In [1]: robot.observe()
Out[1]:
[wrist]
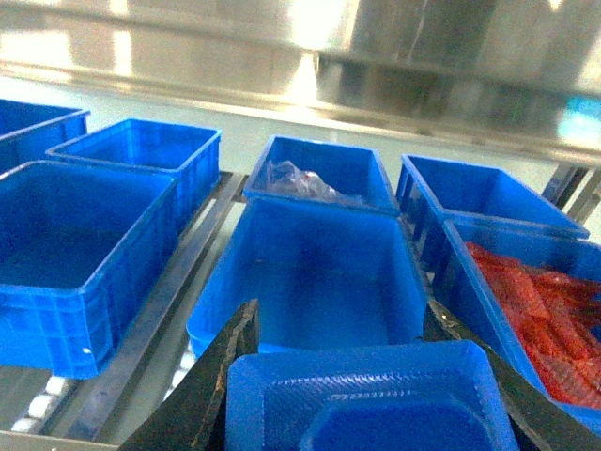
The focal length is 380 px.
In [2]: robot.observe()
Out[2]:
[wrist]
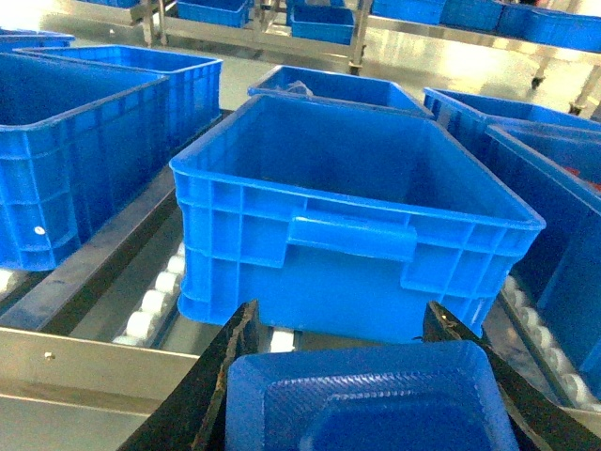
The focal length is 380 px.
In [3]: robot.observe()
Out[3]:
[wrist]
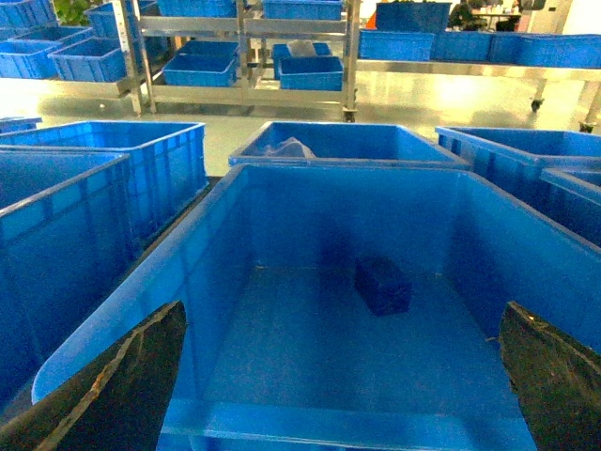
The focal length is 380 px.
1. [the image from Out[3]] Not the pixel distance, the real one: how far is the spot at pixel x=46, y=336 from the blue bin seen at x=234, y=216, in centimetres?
22.2
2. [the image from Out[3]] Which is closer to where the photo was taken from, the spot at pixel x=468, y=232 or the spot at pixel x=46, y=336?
spot at pixel x=46, y=336
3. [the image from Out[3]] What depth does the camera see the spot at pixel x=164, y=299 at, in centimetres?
24.5
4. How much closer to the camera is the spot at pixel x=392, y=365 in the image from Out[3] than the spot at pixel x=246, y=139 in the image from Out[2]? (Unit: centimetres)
16.6
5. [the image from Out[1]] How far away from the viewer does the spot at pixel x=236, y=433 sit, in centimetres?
6.8
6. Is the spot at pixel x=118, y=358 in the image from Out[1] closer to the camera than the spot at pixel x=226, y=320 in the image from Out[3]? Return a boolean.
false
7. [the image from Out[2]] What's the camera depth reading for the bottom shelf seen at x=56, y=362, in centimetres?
32.5
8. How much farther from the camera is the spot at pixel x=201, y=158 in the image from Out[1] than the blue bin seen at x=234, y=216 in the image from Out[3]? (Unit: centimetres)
59.5
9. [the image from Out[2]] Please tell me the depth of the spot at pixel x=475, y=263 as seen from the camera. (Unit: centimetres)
32.0
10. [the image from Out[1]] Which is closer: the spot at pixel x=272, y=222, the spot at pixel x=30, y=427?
spot at pixel x=30, y=427
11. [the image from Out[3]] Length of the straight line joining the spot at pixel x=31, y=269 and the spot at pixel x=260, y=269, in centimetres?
27.8
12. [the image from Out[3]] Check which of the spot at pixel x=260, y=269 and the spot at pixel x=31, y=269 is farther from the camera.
spot at pixel x=260, y=269
